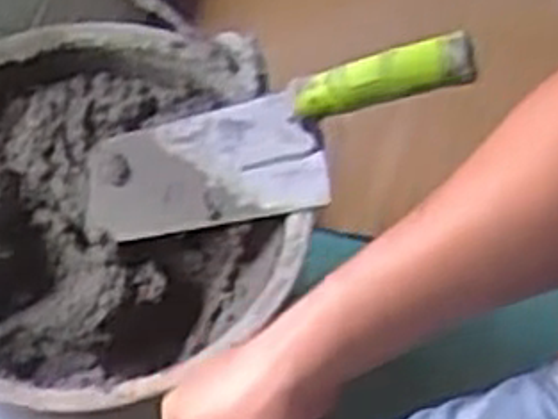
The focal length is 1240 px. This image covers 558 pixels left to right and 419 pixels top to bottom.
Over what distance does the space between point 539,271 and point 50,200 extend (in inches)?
17.05

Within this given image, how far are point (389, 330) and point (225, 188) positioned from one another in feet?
0.989

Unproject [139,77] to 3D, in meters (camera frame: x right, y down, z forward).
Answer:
(-0.107, -0.101, 0.953)

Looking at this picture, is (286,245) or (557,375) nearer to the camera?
(557,375)

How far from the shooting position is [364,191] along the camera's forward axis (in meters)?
1.153

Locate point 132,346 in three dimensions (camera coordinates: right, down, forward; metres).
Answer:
(-0.108, 0.101, 0.906)

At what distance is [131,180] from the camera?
0.907 m

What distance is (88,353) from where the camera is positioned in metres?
0.883

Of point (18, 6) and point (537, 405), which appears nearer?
point (537, 405)

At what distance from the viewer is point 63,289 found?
2.966 ft

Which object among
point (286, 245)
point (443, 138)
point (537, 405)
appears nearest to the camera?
point (537, 405)

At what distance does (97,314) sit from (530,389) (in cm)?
37.8

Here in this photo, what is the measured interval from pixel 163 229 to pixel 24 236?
0.342 ft

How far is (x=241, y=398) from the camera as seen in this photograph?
0.625 meters

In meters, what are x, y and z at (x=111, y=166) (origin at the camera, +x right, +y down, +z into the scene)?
(-0.124, -0.032, 0.916)

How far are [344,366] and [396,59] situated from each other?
25.5cm

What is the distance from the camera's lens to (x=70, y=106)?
943mm

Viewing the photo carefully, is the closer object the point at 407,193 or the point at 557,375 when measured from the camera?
the point at 557,375

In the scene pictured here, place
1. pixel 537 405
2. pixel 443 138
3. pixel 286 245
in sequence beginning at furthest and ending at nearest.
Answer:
pixel 443 138 → pixel 286 245 → pixel 537 405

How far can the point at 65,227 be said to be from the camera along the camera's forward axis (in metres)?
0.914

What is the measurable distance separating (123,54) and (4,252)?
180mm

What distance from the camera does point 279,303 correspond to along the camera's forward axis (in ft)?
2.704

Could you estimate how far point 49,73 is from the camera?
0.942 meters
